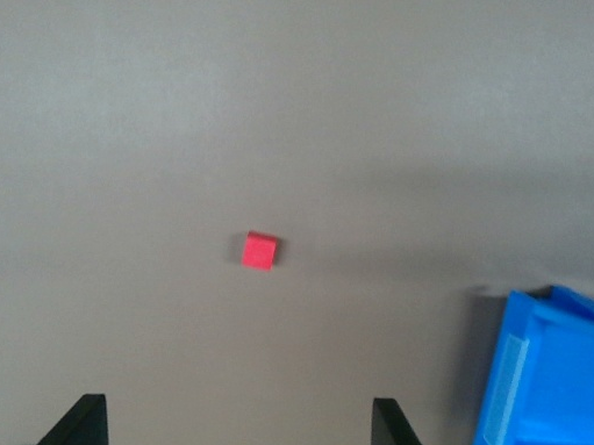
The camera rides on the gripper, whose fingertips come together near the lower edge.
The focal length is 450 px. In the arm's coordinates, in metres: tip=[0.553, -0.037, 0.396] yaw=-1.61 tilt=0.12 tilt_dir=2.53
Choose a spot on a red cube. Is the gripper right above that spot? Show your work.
Red cube: pixel (258, 256)
Where the gripper would land: (281, 245)
Offset right in the picture ~ -0.026 m
Offset up in the picture ~ -0.007 m
Picture right, in the arm's axes = (cos(yaw), sin(yaw)) = (cos(-1.61), sin(-1.61)) = (-0.039, -0.999)
Picture up, in the arm's axes = (-sin(yaw), cos(yaw)) = (0.999, -0.039)
Move = offset right * picture right + offset up * picture up = -0.026 * (-0.039, -0.999) + (-0.007) * (0.999, -0.039) = (-0.006, 0.026) m
New position = tip + move = (0.553, -0.037) + (-0.006, 0.026) = (0.547, -0.011) m
Distance to move = sqrt((-0.006)**2 + 0.026**2) = 0.027 m
Lined up (within 0.02 m)? 0.027 >= 0.02, so no
